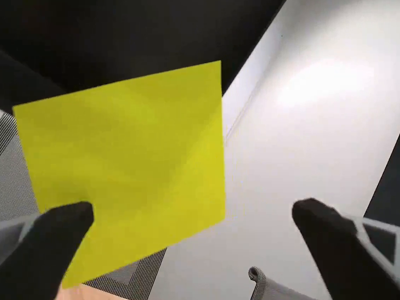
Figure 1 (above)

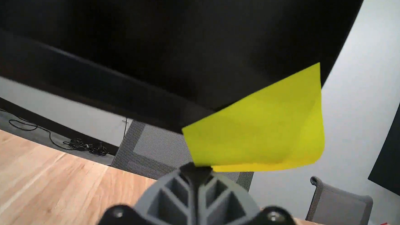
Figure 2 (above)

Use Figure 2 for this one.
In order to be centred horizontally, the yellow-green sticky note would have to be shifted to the left.
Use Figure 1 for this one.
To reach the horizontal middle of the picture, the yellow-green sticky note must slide right.
